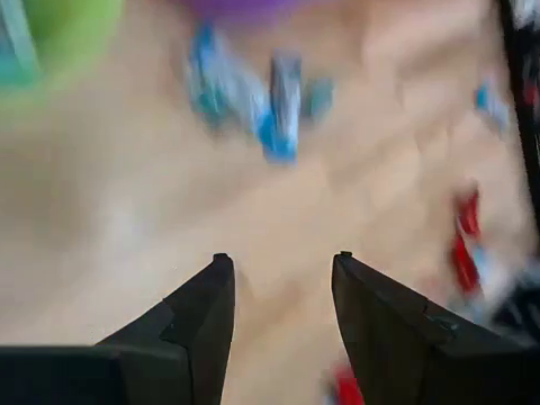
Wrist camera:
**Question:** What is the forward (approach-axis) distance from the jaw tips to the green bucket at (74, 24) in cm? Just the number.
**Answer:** 18.2

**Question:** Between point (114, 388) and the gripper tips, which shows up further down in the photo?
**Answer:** point (114, 388)

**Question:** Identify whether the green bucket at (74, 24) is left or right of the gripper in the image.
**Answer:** left

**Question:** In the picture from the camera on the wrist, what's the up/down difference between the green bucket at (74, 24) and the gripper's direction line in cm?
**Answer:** up 8.9

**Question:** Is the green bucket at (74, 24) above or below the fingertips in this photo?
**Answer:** above

